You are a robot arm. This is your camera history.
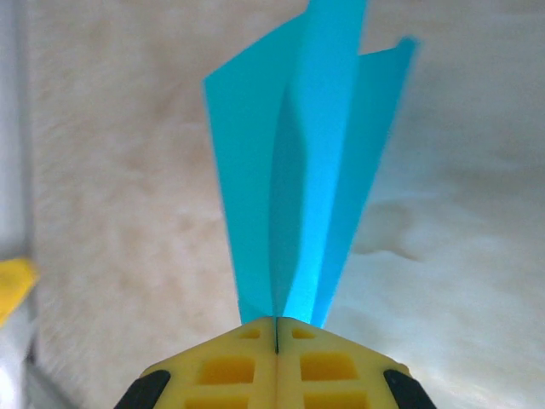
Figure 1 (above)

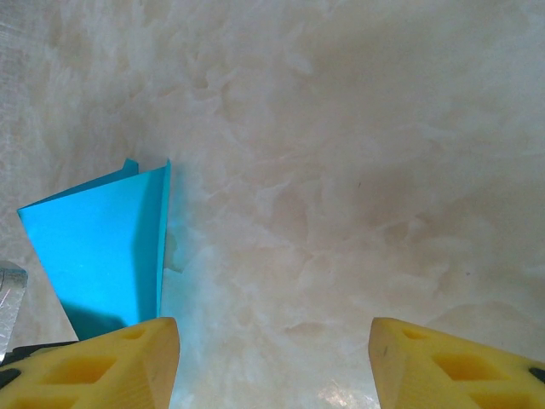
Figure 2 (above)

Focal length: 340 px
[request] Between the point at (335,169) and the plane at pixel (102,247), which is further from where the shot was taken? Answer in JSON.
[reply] {"value": "plane at pixel (102,247)"}
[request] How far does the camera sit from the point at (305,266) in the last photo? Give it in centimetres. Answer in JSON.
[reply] {"value_cm": 15.0}
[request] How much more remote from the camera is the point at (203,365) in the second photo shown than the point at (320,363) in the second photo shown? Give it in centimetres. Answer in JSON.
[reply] {"value_cm": 4.7}
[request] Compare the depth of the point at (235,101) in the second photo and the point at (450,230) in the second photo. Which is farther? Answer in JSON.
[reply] {"value": "point at (235,101) in the second photo"}
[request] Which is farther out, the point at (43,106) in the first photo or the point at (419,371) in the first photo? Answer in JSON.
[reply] {"value": "point at (43,106) in the first photo"}
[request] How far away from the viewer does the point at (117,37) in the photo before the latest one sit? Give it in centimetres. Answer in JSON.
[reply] {"value_cm": 30.2}
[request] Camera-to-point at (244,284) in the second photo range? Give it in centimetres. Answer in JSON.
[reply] {"value_cm": 17.2}
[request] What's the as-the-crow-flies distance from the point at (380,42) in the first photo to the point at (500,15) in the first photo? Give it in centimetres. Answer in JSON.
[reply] {"value_cm": 4.7}
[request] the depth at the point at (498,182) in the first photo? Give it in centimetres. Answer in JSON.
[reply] {"value_cm": 13.0}
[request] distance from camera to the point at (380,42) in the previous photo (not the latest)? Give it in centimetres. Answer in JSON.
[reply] {"value_cm": 15.6}
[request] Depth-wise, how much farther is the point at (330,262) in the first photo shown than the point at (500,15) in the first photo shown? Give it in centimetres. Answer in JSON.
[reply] {"value_cm": 4.0}
